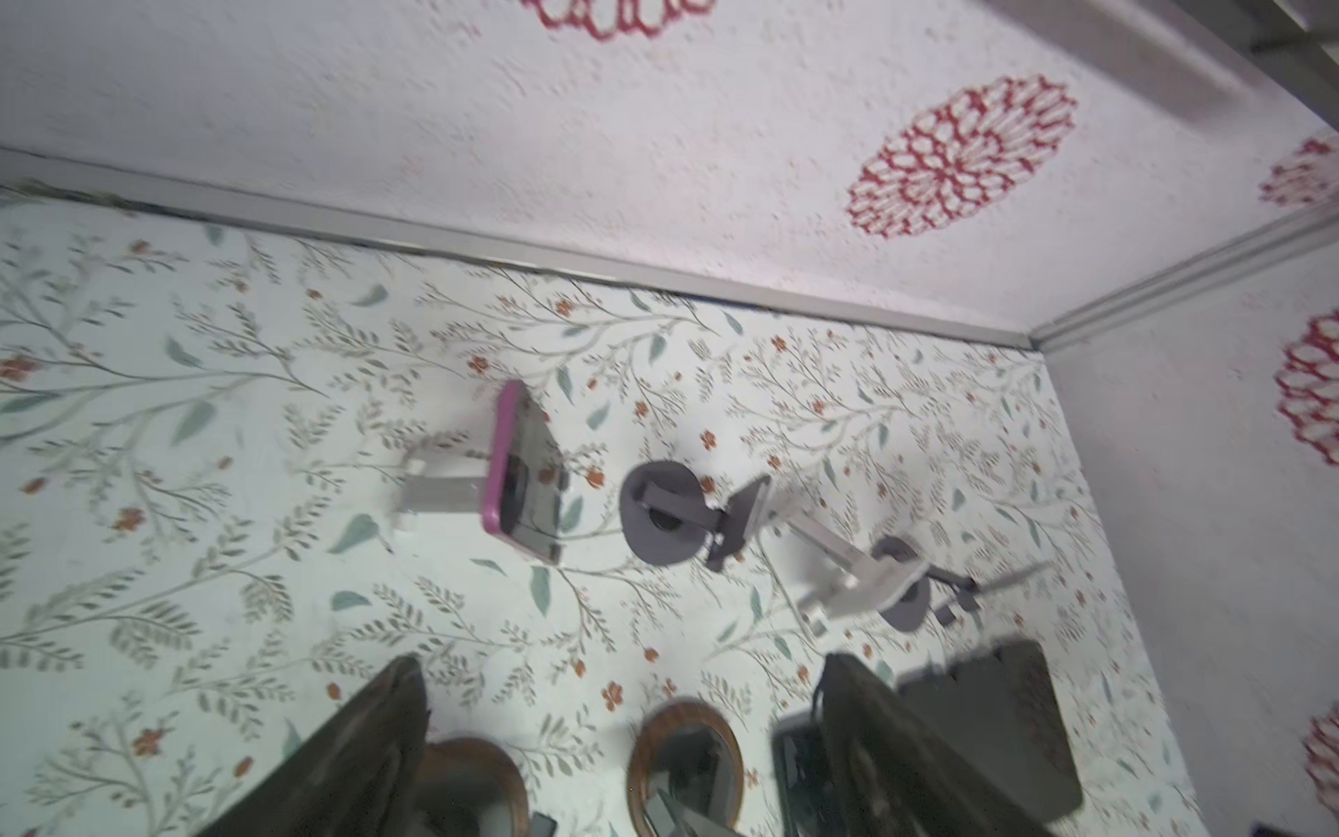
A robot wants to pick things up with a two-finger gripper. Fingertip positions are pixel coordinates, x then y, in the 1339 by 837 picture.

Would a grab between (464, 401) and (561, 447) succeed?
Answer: Yes

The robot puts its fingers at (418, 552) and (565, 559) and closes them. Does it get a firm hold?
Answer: No

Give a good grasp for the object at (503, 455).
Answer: [[455, 465], [560, 478]]

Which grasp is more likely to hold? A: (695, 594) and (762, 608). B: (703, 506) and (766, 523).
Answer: B

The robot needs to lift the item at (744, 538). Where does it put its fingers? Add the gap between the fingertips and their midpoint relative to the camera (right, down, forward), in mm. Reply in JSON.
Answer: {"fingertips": [[718, 461], [762, 545]], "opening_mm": 65, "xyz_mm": [80, 61, 343]}

